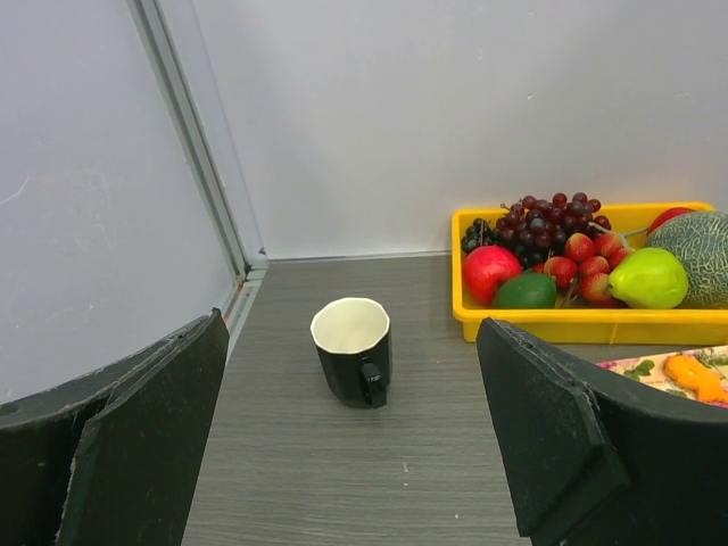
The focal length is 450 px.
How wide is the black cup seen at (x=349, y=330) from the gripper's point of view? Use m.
Something like 0.075 m.

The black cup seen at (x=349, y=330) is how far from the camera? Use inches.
20.0 in.

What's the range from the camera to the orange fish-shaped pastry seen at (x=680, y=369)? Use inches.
Around 18.8 in.

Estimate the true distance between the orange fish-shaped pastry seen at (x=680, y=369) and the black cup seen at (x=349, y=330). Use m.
My estimate is 0.362 m.

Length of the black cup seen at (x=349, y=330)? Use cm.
11.9 cm, roughly.

